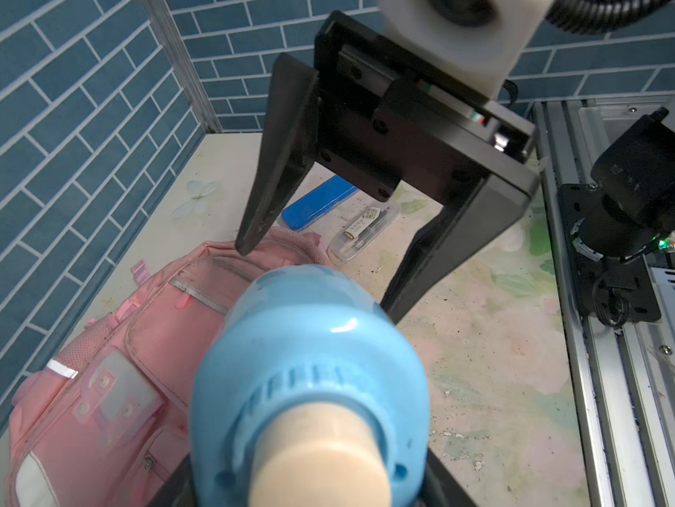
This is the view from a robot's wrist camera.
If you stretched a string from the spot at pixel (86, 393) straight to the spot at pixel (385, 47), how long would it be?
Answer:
444 millimeters.
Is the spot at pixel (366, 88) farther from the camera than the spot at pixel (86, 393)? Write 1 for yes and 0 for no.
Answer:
0
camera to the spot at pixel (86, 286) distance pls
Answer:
480 millimeters.
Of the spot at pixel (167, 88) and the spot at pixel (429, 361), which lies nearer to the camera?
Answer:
The spot at pixel (429, 361).
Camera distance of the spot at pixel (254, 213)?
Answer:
123 millimeters.
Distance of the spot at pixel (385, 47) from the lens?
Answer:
126 millimeters.
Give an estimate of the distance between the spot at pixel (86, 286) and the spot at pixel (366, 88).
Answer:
608 millimeters.
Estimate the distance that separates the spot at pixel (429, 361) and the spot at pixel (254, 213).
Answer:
307 millimeters.
